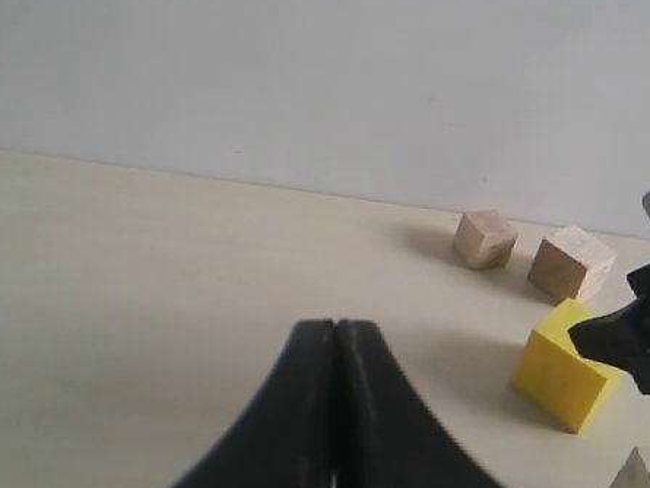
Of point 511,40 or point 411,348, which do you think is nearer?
point 411,348

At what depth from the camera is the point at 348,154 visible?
0.713 m

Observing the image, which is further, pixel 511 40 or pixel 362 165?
pixel 362 165

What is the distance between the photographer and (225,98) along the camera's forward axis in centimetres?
67.4

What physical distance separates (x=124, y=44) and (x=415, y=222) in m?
0.326

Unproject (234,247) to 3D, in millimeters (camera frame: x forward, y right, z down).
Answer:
(645, -81, 3)

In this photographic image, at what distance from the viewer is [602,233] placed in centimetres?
77.8

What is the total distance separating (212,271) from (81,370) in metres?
0.142

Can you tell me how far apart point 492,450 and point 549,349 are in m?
0.082

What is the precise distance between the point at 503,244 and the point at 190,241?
287mm

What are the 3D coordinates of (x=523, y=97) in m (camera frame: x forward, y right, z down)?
(0.675, 0.189, -0.140)

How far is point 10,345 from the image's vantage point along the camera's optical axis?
51.7 centimetres

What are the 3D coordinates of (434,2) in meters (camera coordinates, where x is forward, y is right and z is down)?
(0.616, 0.096, -0.212)

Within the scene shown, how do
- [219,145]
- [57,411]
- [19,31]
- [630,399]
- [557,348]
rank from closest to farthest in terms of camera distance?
[57,411] < [557,348] < [630,399] < [19,31] < [219,145]

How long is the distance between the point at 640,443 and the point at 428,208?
30.4cm

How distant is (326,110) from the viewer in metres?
0.682

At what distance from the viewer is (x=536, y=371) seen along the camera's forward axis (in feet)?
1.793

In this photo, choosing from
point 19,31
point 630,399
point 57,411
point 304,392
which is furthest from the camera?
point 19,31

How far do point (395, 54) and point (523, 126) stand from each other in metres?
0.151

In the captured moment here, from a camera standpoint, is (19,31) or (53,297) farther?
(19,31)

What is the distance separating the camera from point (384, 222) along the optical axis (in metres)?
0.718

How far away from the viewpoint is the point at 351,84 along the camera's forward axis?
0.665 m

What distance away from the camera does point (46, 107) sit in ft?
2.226
